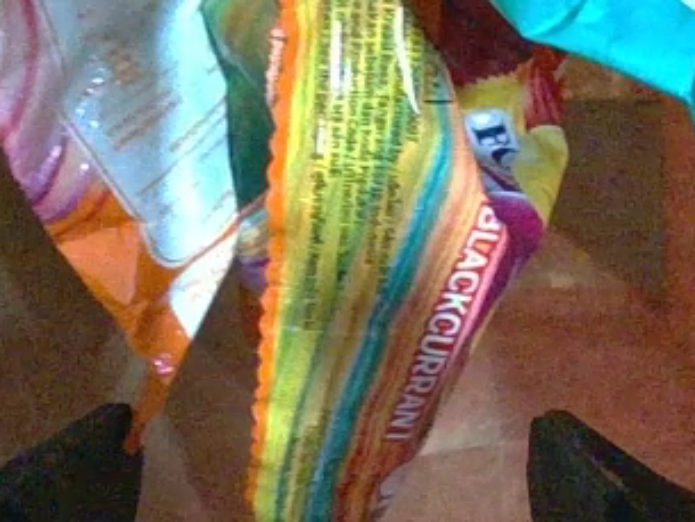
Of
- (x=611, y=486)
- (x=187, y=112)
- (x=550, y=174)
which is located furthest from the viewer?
(x=550, y=174)

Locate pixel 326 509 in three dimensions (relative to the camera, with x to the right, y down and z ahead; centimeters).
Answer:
(-0.3, 3.6, 13.0)

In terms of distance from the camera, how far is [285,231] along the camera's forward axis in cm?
11.3

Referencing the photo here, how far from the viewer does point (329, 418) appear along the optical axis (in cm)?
12.4

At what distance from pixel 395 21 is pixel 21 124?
46 millimetres

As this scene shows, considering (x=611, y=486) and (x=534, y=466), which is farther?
(x=534, y=466)

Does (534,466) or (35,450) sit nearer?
(35,450)

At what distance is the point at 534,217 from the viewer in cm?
14.4

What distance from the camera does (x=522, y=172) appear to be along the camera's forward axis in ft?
0.480

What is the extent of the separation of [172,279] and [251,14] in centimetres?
3.7

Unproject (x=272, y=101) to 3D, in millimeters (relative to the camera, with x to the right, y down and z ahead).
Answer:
(-9, -20, 112)

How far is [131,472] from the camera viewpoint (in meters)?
0.140

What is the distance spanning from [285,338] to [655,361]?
144 millimetres

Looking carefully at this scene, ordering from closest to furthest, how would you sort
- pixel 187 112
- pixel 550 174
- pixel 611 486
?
1. pixel 611 486
2. pixel 187 112
3. pixel 550 174

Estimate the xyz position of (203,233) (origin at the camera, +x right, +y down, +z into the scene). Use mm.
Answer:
(-20, -4, 126)

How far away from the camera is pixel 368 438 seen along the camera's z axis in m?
0.129

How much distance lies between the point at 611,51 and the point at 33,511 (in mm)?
83

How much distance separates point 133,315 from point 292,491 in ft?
0.109

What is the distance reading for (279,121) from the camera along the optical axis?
111 millimetres

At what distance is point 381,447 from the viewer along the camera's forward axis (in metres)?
0.132

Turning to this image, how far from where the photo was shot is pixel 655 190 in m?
0.237
